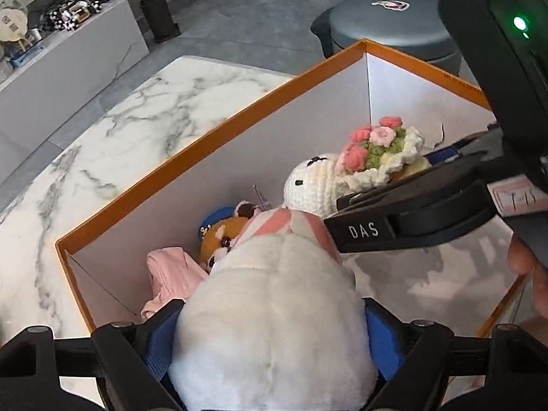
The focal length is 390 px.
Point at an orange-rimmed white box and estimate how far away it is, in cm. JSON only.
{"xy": [459, 283], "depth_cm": 25.8}
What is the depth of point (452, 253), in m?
0.273
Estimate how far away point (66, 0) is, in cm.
130.7
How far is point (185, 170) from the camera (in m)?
0.249
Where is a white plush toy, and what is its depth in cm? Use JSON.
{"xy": [271, 334], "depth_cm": 10.3}
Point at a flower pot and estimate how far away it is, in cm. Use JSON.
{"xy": [157, 12], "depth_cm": 148.3}
